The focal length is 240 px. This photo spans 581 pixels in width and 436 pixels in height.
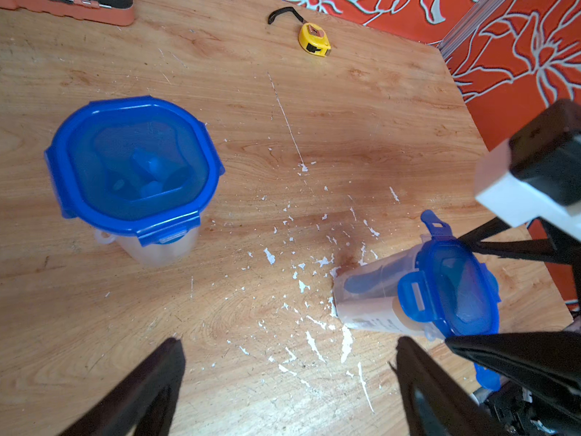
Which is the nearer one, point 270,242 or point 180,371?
point 180,371

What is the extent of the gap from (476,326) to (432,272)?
4.7cm

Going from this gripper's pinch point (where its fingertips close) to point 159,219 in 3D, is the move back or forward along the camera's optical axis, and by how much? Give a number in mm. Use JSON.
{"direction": "forward", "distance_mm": 38}

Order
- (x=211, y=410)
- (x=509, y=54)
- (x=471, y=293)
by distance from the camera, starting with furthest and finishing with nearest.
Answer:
(x=509, y=54) > (x=211, y=410) > (x=471, y=293)

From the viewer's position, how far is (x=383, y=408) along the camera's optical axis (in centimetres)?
30.0

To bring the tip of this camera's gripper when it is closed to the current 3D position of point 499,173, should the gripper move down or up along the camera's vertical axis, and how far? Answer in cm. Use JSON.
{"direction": "up", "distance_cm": 6.9}

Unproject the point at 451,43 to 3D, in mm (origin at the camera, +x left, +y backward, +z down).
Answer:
(-483, -718, -490)

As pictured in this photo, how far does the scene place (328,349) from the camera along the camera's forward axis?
0.973 ft

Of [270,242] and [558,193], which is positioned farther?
[270,242]

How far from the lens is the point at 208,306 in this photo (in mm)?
262

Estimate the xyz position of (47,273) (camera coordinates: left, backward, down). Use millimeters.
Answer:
(219, -220, 47)

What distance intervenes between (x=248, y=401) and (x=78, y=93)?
1.212 ft

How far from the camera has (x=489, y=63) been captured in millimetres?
659

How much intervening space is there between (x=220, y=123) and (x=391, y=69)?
449 mm

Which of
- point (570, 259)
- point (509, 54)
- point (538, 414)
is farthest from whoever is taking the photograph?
point (509, 54)

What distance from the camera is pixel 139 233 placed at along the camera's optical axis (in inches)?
5.13

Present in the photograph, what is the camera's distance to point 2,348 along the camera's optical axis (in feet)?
0.644

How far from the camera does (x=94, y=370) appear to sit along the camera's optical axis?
0.213 meters

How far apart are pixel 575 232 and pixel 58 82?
457 millimetres

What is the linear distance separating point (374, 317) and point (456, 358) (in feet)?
0.717

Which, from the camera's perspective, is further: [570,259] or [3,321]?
[3,321]

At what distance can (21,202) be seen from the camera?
22.9 cm

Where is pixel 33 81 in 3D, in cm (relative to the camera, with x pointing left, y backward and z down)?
(28.5, -26.4, -14.1)

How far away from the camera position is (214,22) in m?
0.396

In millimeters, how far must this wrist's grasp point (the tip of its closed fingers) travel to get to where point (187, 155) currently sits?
121

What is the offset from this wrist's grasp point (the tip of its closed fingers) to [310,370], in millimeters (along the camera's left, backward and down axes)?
(-23, -185, 114)

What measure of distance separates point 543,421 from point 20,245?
668mm
